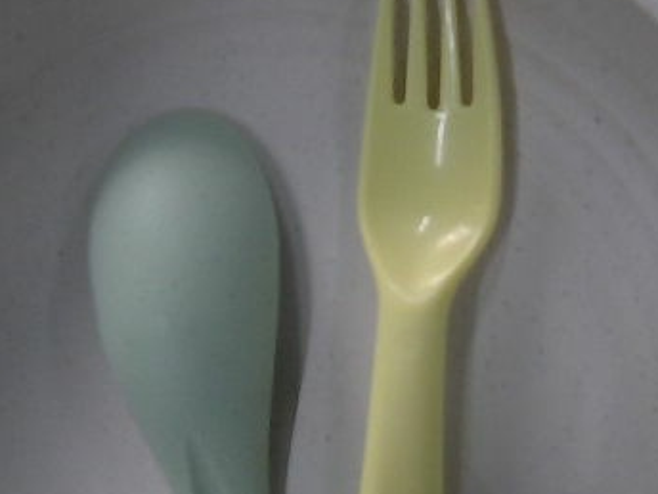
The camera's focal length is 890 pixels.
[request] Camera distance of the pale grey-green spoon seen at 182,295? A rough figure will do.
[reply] I'd say 0.16 m.
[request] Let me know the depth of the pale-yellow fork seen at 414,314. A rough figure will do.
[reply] I'd say 0.16 m.
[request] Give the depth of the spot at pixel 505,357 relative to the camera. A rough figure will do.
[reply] It's 0.16 m away.
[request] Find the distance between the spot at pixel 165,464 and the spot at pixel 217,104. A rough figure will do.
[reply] Somewhere around 0.07 m.
